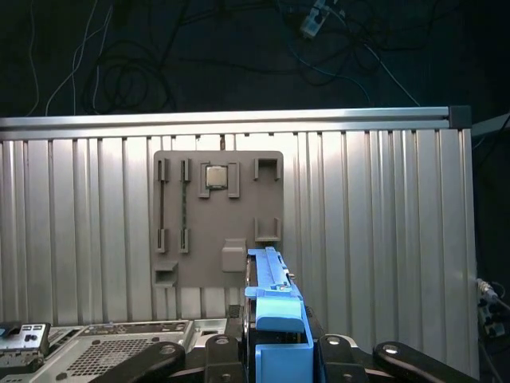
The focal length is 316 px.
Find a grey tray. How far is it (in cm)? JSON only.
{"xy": [218, 239], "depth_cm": 50.2}
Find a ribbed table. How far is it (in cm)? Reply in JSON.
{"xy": [382, 222], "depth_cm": 52.0}
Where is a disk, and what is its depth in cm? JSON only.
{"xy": [274, 314], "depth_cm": 10.8}
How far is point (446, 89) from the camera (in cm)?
138.3
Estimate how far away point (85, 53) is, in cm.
134.6
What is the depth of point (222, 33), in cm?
134.4
